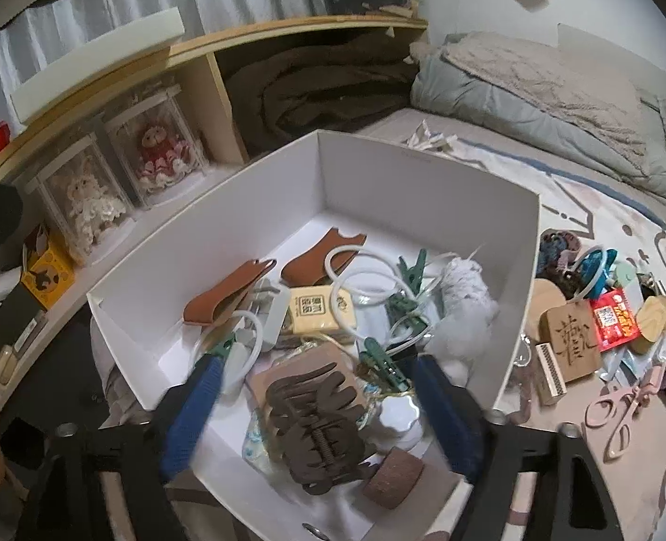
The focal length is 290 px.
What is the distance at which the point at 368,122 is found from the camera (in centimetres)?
68.1

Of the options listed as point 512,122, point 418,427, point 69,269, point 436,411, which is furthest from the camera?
point 512,122

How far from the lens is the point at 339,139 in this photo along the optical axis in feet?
1.038

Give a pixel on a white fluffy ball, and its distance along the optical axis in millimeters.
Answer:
(465, 297), 235 millimeters

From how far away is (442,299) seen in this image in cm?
25.8

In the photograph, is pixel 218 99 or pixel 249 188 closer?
pixel 249 188

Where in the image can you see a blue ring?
[596,264]

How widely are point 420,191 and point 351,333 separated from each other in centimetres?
17.0

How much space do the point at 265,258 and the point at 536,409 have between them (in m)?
0.334

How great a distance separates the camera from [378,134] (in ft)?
2.085

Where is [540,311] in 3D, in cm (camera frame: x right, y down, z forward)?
(20.7, 3.8, 23.4)

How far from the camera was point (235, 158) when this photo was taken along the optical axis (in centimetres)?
54.4

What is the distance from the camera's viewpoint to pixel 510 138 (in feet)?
2.045

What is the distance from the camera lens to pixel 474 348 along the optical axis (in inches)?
7.65

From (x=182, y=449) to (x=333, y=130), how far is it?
0.621 m

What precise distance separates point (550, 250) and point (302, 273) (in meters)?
0.290

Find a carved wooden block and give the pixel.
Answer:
(571, 339)

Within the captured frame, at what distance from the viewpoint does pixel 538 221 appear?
18.4 cm

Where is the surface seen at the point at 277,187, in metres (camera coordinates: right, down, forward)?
(-0.061, -0.093, 0.314)

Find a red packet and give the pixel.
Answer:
[613,317]

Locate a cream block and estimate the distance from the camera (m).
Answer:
(316,312), 0.249 m

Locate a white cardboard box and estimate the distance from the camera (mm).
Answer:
[416,178], 289 mm

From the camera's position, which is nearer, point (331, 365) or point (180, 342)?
point (331, 365)
